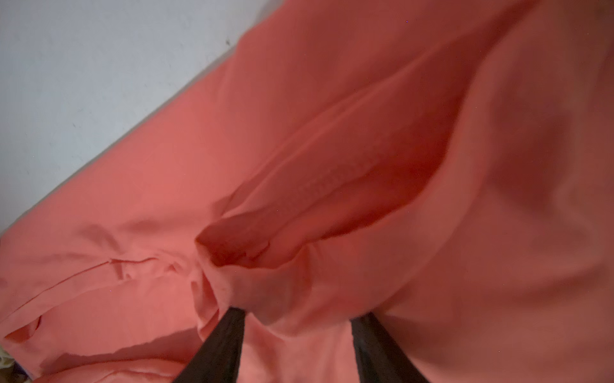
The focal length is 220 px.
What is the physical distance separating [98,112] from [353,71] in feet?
0.51

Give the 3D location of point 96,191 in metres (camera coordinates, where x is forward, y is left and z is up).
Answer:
(0.144, 0.148, 0.000)

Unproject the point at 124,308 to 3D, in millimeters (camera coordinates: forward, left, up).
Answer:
(172, 152, -92)

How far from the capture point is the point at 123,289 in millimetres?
165

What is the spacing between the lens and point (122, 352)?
192mm

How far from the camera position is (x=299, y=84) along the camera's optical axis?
0.08 m

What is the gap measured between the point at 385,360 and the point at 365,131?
0.07 m

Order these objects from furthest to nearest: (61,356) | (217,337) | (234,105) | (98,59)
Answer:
(61,356)
(98,59)
(234,105)
(217,337)

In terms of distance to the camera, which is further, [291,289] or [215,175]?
[215,175]

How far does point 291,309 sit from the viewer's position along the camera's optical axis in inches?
3.39

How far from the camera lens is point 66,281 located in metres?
0.18

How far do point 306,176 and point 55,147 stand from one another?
0.20 m

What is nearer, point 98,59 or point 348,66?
point 348,66

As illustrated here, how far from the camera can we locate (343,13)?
76 mm

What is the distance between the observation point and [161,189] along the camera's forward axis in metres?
0.12

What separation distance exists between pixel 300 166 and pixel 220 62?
0.197 feet

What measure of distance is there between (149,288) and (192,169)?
0.338ft

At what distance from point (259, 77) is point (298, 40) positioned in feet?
0.07

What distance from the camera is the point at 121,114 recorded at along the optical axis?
0.12 m

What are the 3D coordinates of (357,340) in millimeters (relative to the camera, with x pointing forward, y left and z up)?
(86, -20, -55)

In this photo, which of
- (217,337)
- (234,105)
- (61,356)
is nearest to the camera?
(217,337)

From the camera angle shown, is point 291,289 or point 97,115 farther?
point 97,115

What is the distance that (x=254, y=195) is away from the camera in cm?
9.0
